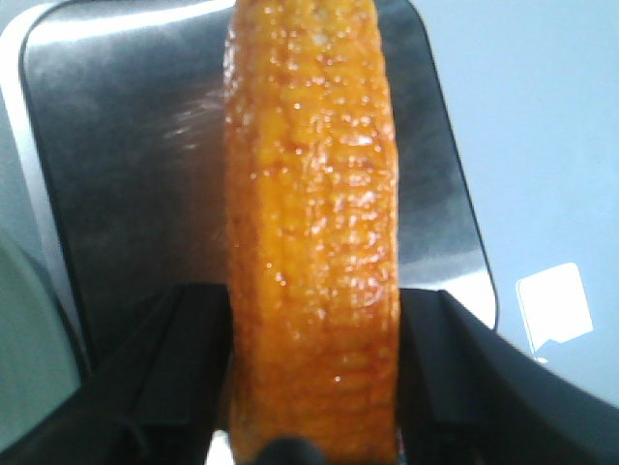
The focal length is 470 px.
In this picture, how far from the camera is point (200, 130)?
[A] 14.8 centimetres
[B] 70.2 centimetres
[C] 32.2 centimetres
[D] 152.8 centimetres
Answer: A
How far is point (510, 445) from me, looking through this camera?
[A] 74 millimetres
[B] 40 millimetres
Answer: A
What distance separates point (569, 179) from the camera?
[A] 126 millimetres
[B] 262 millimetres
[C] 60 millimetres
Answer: B
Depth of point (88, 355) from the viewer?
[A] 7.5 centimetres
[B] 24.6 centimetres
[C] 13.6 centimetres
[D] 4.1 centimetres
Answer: C
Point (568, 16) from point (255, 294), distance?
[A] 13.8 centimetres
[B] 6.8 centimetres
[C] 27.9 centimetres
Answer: C
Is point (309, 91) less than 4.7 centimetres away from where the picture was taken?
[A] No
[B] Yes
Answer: A
